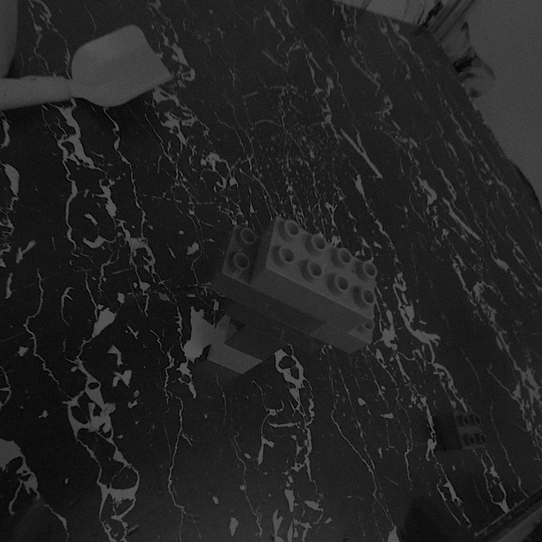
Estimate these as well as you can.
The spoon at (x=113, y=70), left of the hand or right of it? left
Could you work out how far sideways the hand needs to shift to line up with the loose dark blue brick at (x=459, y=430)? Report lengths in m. right: 0.211 meters
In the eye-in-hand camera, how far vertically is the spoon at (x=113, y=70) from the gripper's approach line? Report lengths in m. up: 0.121 meters
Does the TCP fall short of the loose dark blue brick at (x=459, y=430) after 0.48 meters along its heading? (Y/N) N
